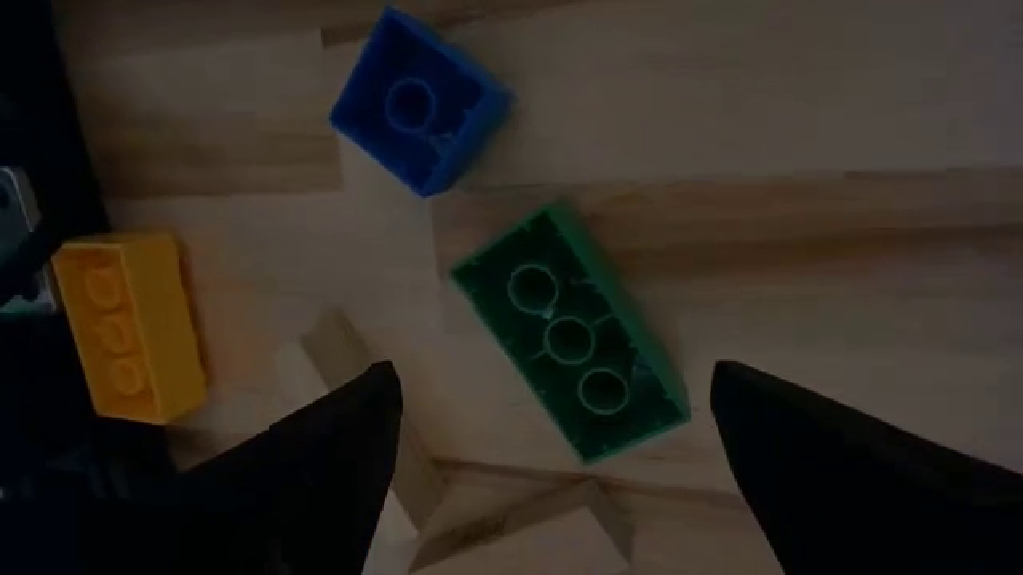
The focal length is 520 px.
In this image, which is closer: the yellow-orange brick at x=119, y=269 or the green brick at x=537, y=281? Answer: the green brick
